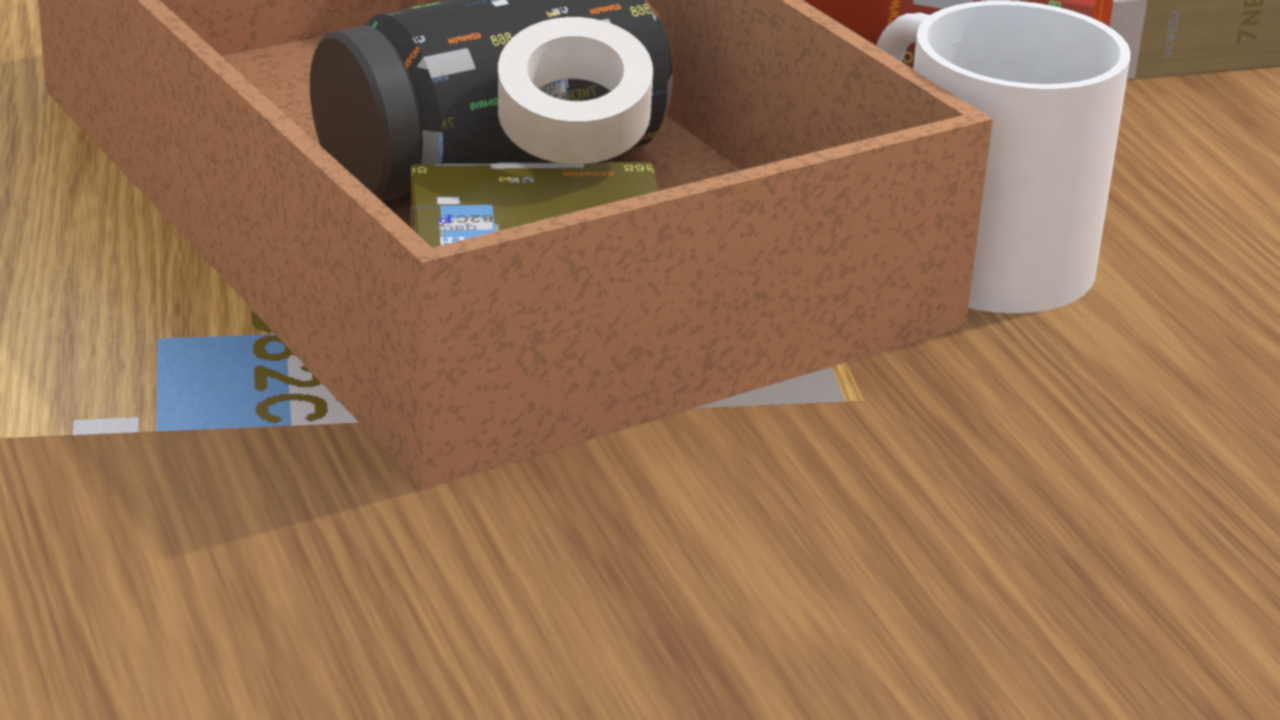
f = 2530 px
**Can you tell me which is farther away, the surface at (1004, 698) or the mug at (1030, 138)?**
The mug at (1030, 138)

**Can you tell me which is farther away, the surface at (58, 447) or the surface at (145, 104)?**
The surface at (145, 104)

**Can you tell me which is farther away, the surface at (822, 73) or the surface at (426, 279)?**
The surface at (822, 73)

